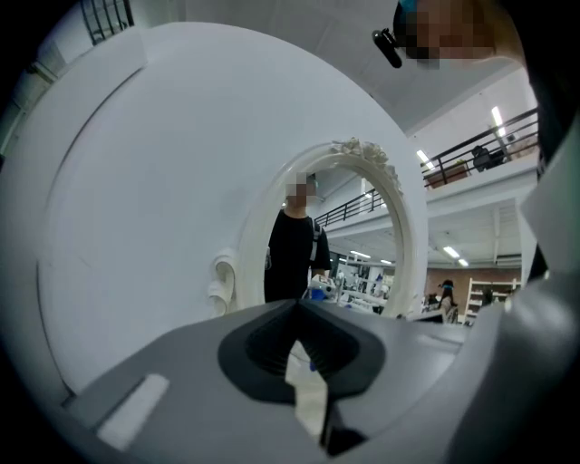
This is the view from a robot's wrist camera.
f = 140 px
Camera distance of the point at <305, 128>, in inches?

The camera is 12.5 in from the point at <305, 128>.

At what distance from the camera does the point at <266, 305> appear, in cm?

9.3 cm or so.

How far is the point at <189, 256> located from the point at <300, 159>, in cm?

They're about 30.2 cm apart.

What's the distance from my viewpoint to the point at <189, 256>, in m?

It's roughly 0.212 m from the lens.

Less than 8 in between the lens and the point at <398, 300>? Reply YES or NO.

NO

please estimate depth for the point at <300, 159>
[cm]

It's roughly 28.6 cm from the lens.

